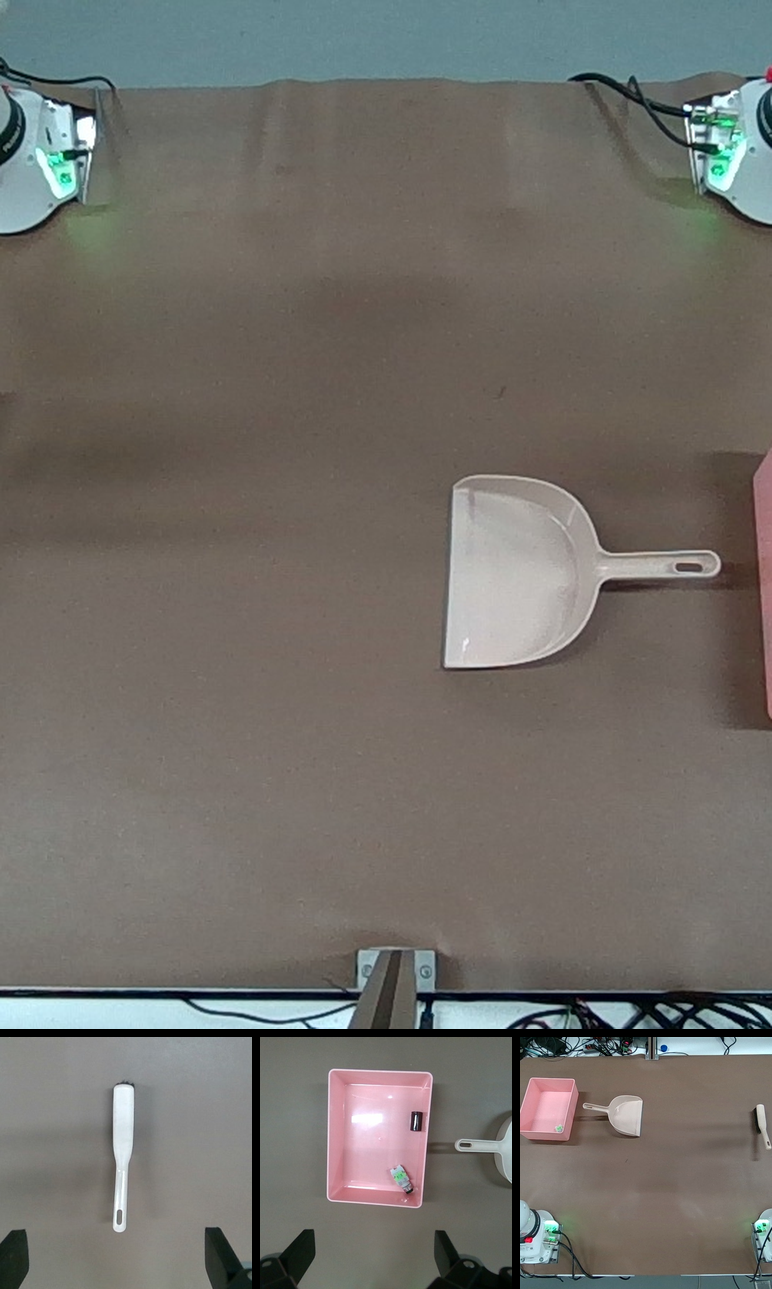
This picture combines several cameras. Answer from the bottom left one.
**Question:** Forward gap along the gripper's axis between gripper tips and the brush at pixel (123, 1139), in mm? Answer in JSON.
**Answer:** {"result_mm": 424}

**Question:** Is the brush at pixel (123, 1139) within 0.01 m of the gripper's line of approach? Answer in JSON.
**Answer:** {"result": false}

